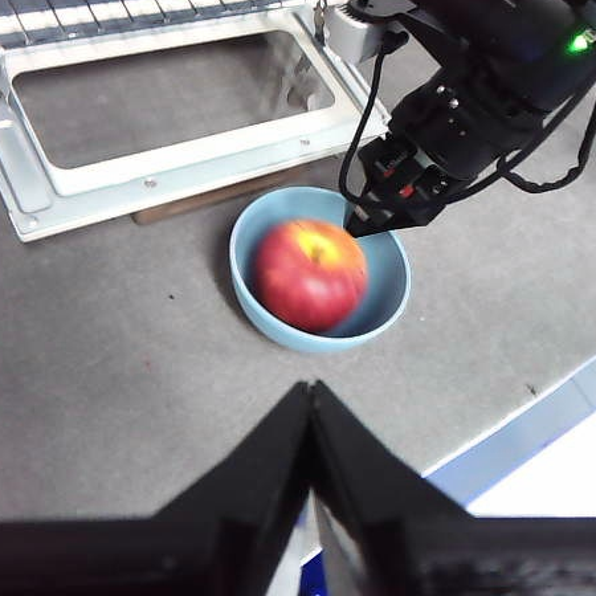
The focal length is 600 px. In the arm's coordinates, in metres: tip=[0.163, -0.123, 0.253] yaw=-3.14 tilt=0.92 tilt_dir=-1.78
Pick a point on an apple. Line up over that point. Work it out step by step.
Apple: at (309, 261)
Going straight down, the gripper lands at: (193, 547)
Error right in the image ≈ 0.049 m
Error up in the image ≈ 0.154 m
Image right, in the arm's axes = (cos(yaw), sin(yaw)) = (cos(-3.14), sin(-3.14)) = (-1.000, -0.002)
Image up, in the arm's axes = (-sin(yaw), cos(yaw)) = (0.002, -1.000)
Move = error right · image right + error up · image up = 0.049 · (-1.000, -0.002) + 0.154 · (0.002, -1.000) = (-0.049, -0.154) m
Target = tip + move = (0.163, -0.123) + (-0.049, -0.154) = (0.114, -0.277) m
Distance to move = √((-0.049)² + (-0.154)²) = 0.162 m
Lined up to begin with (within 0.02 m)? 0.162 ≥ 0.02, so no
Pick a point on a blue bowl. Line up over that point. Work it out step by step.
Blue bowl: at (388, 272)
Going straight down, the gripper lands at: (193, 547)
Error right in the image ≈ 0.111 m
Error up in the image ≈ 0.168 m
Image right, in the arm's axes = (cos(yaw), sin(yaw)) = (cos(-3.14), sin(-3.14)) = (-1.000, -0.002)
Image up, in the arm's axes = (-sin(yaw), cos(yaw)) = (0.002, -1.000)
Move = error right · image right + error up · image up = 0.111 · (-1.000, -0.002) + 0.168 · (0.002, -1.000) = (-0.111, -0.168) m
Target = tip + move = (0.163, -0.123) + (-0.111, -0.168) = (0.052, -0.291) m
Distance to move = √((-0.111)² + (-0.168)²) = 0.201 m
Lined up to begin with (within 0.02 m)? 0.201 ≥ 0.02, so no
